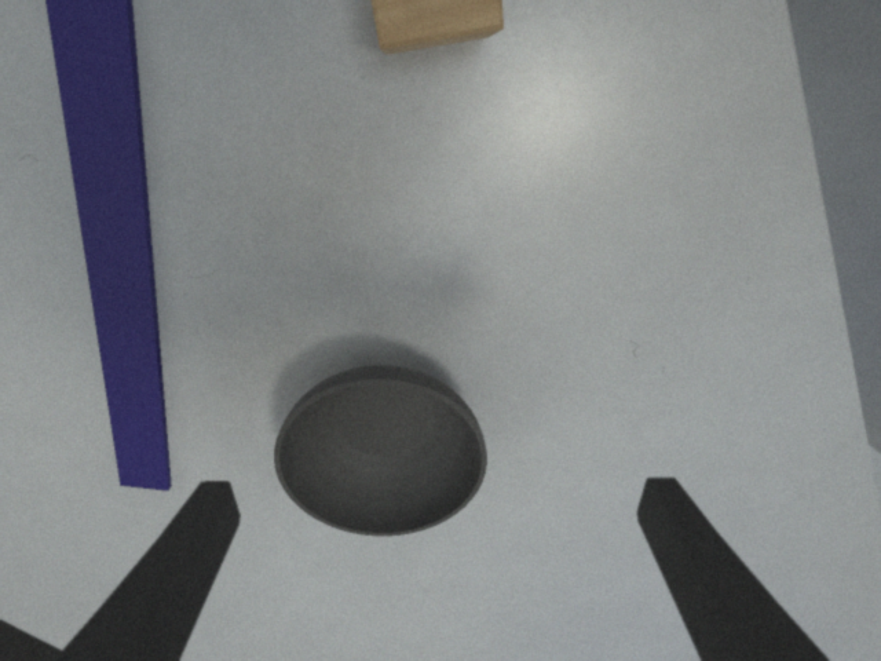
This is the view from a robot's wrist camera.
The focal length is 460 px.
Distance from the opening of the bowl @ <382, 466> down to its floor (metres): 0.03
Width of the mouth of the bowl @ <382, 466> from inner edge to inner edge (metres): 0.09
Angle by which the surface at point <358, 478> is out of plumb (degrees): 47
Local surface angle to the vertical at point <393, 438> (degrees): 90
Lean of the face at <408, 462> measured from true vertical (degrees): 57
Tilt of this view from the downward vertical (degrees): 29
